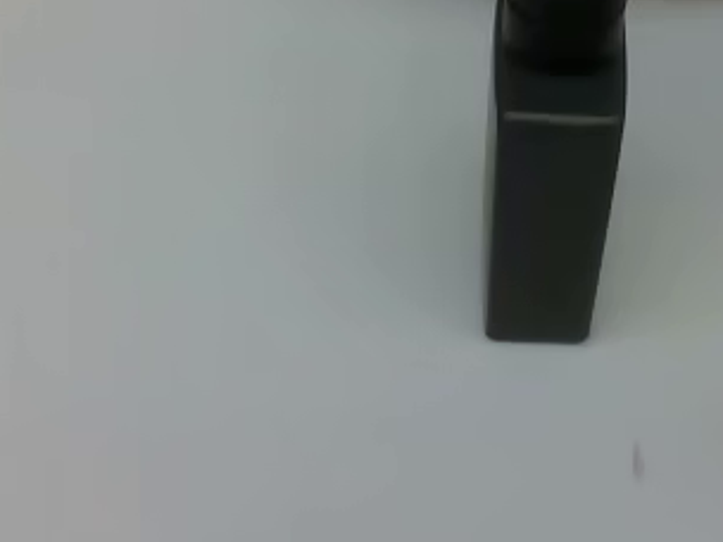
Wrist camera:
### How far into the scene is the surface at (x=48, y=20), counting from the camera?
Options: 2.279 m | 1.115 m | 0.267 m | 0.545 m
0.545 m

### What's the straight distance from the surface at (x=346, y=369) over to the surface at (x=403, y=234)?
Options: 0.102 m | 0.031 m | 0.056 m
0.056 m

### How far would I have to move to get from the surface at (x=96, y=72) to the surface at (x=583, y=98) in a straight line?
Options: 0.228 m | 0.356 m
0.228 m

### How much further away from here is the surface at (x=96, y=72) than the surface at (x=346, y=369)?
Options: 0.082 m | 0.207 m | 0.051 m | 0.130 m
0.082 m

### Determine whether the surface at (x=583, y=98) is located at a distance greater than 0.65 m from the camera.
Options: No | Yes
No

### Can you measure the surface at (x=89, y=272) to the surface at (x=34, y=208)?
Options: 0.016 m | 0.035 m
0.035 m

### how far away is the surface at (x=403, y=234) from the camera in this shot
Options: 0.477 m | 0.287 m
0.477 m

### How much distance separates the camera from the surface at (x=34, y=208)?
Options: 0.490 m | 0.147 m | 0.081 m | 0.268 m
0.490 m

